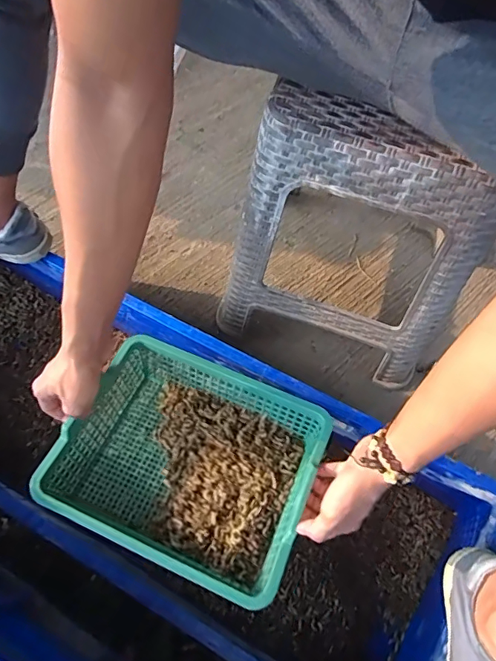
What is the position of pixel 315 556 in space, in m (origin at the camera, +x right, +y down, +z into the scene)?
(0.098, 0.326, 0.668)

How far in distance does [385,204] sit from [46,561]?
71.1 cm

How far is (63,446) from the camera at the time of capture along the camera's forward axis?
0.536m

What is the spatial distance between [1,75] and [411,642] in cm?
85.9

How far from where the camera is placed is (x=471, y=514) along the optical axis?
65.3 centimetres

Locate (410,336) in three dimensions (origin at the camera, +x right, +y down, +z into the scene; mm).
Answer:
(247, 8, 703)

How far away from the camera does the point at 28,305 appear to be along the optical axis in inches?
33.84

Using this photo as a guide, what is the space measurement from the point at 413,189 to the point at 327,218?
21.22 inches

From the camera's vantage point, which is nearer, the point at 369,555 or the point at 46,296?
the point at 369,555

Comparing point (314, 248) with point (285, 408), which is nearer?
point (285, 408)

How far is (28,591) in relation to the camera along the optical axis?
50.6cm

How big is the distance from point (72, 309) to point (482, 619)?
498 millimetres

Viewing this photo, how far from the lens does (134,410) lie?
0.642 metres

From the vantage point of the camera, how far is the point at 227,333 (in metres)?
0.865

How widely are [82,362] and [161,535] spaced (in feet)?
0.780

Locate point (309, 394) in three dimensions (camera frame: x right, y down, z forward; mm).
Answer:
(83, 87, 630)

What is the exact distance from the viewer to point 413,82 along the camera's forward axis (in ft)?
1.200

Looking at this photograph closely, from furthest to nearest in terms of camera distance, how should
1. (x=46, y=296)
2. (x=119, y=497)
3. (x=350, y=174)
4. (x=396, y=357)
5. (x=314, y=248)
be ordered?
(x=314, y=248) → (x=46, y=296) → (x=396, y=357) → (x=119, y=497) → (x=350, y=174)

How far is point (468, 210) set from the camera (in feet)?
1.570

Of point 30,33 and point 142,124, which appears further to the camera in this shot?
point 30,33

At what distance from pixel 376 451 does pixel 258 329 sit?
1.558ft

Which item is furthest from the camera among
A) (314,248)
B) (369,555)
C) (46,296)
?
(314,248)

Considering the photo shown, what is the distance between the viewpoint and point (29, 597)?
497 mm
